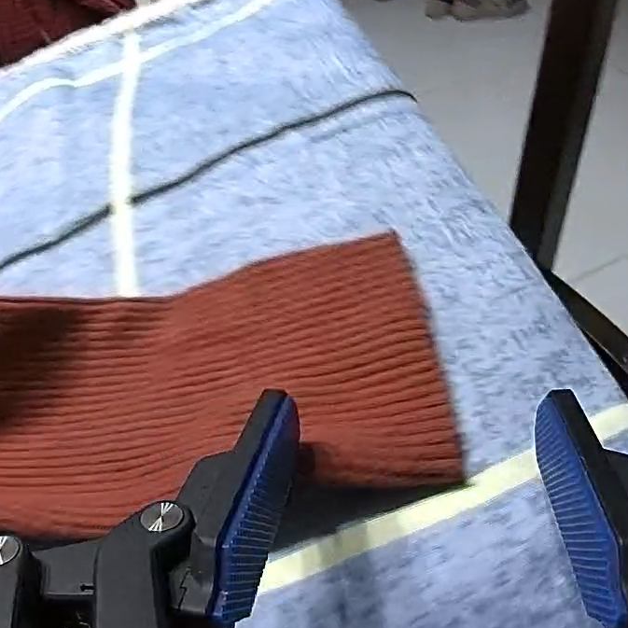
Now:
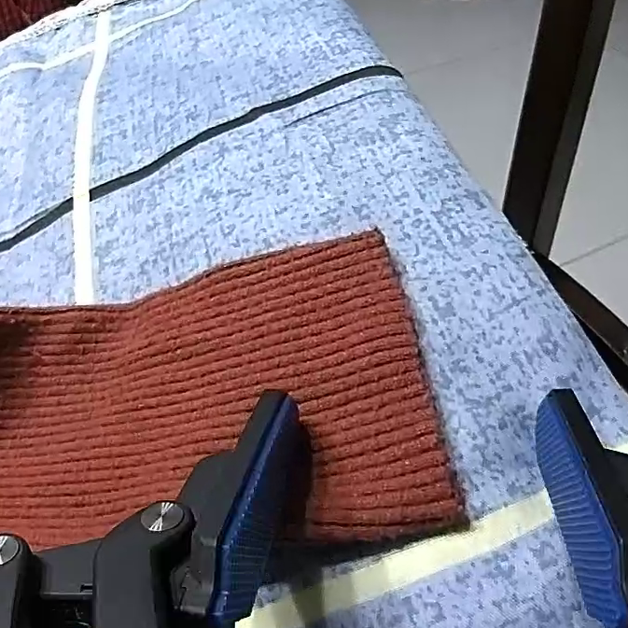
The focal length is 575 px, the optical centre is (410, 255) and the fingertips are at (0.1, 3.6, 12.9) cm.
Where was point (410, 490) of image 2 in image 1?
[419, 448]
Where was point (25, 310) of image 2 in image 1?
[73, 300]
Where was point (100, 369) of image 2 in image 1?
[144, 353]
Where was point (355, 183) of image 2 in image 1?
[373, 192]
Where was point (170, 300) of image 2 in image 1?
[209, 293]
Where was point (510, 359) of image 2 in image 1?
[509, 336]
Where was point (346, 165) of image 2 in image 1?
[365, 177]
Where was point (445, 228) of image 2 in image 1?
[453, 231]
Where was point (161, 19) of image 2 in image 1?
[189, 42]
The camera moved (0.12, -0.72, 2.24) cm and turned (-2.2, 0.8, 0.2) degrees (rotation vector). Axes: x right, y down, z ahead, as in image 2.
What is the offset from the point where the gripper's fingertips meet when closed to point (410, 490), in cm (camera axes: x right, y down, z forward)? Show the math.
Match in image 1: (419, 448)
Lens distortion: noticeable, but triangulation still works here
Corrected for the turn = (419, 448) rotated by (2.2, -0.8, -0.2) degrees = (412, 424)
Disparity in y = 424 - 490 = -66 px
Pixels from centre = 424 - 255 = 169 px
Depth = (focal length * move down - pixels from centre * move ahead) / disparity = (575 * (-0.72) - 169 * 2.24) / (-66) = (-414 - 378.56) / (-66) = -792.56 / (-66) = 12.0 cm
Right of the camera ≈ 0.0 cm
Down from the camera ≈ 5.2 cm
From the fingertips = (right, down, depth) - fingertips = (0.0, 5.2, 12.0) - (0.1, 3.6, 12.9) = (-0.1, 1.6, -0.9) cm
If I closed now, would that point be between the fingertips? maybe
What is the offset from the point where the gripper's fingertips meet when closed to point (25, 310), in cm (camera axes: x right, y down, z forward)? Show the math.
Match in image 1: (73, 300)
Lens distortion: too large to triangulate
Depth by eye ≈ 14.2 cm
Right of the camera ≈ -11.4 cm
Down from the camera ≈ 1.6 cm
From the fingertips = (right, down, depth) - fingertips = (-11.4, 1.6, 14.2) - (0.1, 3.6, 12.9) = (-11.5, -2.0, 1.3) cm
If I closed now, would that point be between the fingertips? no
